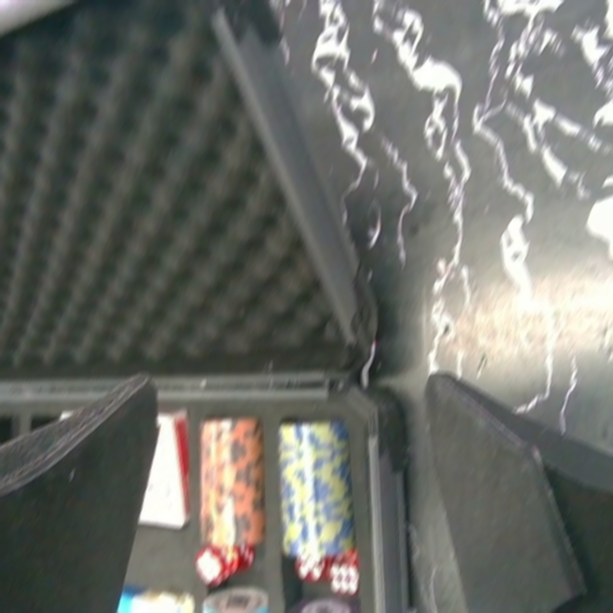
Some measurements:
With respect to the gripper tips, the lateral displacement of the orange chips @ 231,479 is 1.4 inches left.
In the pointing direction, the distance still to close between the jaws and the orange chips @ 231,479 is 1.8 inches.
